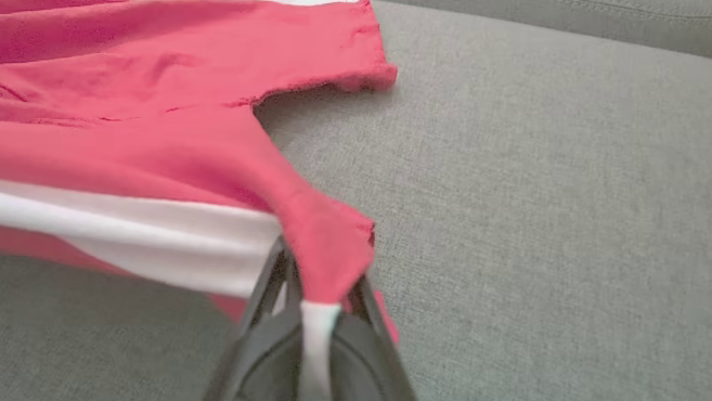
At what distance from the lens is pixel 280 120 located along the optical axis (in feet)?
1.00

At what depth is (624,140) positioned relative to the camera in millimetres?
317

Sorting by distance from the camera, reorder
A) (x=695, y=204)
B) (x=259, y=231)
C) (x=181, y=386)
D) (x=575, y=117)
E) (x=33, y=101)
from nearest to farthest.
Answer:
(x=259, y=231) < (x=181, y=386) < (x=33, y=101) < (x=695, y=204) < (x=575, y=117)

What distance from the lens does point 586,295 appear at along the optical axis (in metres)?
0.24

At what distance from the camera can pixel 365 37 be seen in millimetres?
361

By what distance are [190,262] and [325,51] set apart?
23.6cm

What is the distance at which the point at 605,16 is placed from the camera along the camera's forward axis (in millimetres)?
524

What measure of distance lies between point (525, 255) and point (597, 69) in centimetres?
18.4

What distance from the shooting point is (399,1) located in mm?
563

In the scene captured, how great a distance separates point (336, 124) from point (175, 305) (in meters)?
0.14

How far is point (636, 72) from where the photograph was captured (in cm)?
37.6

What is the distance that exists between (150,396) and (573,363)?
0.17 metres

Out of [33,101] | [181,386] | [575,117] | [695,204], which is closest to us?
[181,386]

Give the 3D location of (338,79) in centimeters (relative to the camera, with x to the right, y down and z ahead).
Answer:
(-1.1, -7.3, 32.5)

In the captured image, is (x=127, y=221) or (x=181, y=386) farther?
(x=181, y=386)

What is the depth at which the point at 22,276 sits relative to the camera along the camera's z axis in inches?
9.57

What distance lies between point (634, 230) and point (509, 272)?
0.07m

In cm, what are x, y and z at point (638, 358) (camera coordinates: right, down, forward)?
(11.5, 6.5, 22.8)

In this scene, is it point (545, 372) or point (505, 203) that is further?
point (505, 203)

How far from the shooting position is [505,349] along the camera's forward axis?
22.6cm

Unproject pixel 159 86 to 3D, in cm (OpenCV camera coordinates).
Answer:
(-10.4, -6.1, 27.5)

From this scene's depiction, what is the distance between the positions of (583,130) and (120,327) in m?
0.27

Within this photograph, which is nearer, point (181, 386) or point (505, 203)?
point (181, 386)
